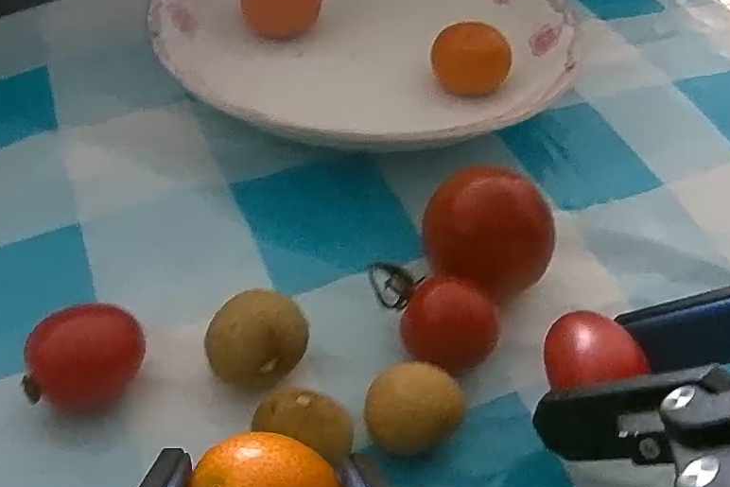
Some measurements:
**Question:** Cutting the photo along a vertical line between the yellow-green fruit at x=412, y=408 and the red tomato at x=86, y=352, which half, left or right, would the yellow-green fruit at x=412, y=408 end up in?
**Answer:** right

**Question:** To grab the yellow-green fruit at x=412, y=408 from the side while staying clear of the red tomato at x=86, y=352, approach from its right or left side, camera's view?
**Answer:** right

